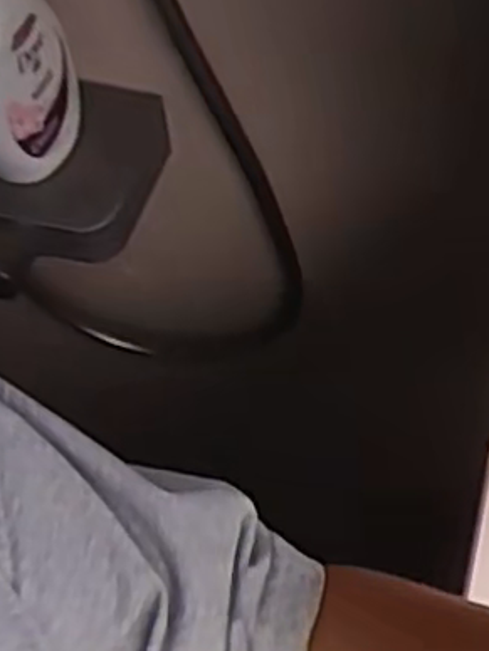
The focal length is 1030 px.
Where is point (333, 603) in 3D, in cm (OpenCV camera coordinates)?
(3.1, 9.7, 35.3)

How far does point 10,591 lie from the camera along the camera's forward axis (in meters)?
0.32

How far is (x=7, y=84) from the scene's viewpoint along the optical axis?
0.71m

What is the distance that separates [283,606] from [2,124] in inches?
18.34

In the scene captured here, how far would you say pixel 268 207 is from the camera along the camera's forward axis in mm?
853

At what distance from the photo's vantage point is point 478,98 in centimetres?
61.6

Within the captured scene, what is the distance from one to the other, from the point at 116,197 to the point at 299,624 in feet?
1.48

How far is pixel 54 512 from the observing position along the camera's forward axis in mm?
336

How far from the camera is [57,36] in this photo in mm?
748

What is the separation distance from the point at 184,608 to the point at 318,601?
5.0 centimetres

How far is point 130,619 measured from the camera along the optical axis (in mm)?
337

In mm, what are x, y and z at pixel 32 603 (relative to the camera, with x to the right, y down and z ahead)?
(-66, 88, 325)

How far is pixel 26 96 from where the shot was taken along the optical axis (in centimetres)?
72.4

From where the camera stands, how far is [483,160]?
0.66 metres

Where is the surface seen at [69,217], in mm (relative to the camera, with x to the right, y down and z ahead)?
(-121, -74, 756)
